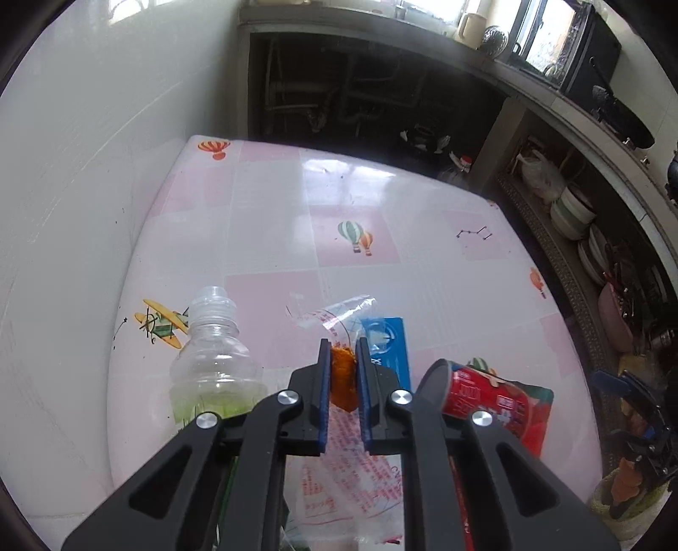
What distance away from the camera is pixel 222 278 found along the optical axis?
24.2cm

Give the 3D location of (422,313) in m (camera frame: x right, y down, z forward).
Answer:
(0.087, 0.029, 0.263)

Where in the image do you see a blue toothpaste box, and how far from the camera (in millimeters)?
(388, 345), 201 millimeters

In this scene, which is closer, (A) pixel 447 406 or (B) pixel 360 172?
(A) pixel 447 406

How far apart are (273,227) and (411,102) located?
3.918ft

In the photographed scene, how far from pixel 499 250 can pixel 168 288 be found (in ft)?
1.457

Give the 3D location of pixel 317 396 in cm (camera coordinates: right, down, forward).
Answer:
(-0.7, 3.8, 8.3)

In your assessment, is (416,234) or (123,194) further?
(416,234)

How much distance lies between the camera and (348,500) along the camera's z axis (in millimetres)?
155

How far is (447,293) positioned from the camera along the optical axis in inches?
11.10

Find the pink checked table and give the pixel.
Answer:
[339, 190]

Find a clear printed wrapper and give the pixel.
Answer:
[352,475]

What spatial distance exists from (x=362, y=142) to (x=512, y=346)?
1323 mm

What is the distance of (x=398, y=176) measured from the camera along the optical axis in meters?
0.397

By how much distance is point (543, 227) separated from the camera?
2.186 ft

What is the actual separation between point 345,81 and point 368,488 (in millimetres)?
1388

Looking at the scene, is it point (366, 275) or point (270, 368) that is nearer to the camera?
point (270, 368)

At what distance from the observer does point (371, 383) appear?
0.089 metres

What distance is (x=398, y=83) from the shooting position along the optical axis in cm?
93.9

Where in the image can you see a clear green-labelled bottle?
[215,368]

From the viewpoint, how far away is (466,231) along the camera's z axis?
353 millimetres
